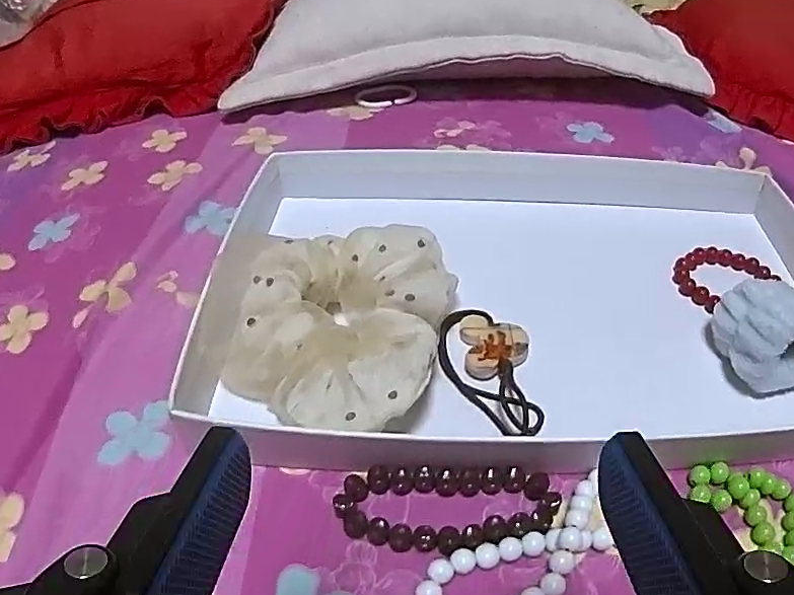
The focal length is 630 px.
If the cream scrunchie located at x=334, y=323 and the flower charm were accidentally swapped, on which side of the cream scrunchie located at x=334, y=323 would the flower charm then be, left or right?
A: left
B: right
A: left
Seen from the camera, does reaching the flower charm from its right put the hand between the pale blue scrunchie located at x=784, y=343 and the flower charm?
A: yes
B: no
A: yes
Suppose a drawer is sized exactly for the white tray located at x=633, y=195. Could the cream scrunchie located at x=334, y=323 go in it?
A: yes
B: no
A: yes
